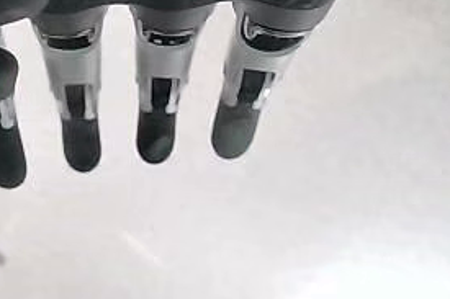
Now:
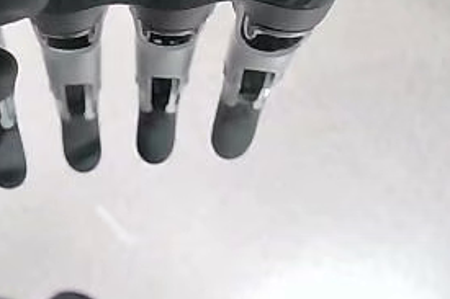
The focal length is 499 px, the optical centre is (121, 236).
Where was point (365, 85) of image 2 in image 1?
[370, 76]
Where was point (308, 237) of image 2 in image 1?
[342, 235]
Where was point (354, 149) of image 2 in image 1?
[371, 140]
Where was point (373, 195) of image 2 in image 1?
[400, 182]
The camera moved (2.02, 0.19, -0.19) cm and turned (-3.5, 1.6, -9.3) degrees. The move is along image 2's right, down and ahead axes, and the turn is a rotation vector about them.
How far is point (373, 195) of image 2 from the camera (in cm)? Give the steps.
In image 1: (400, 182)
Lens distortion: small
Without the rotation = (400, 182) rotated by (3.5, -1.6, 9.3) degrees = (391, 197)
Shift in x = 391 - 373 = 18 px
Pixels from centre = 391 - 121 = 270 px
Depth = (focal length * move right - pixels from centre * move ahead) / shift = (499 * 2.02 - 270 * (-0.19)) / 18 = (1007.98 - (-51.3)) / 18 = 1059.28 / 18 = 58.8 cm
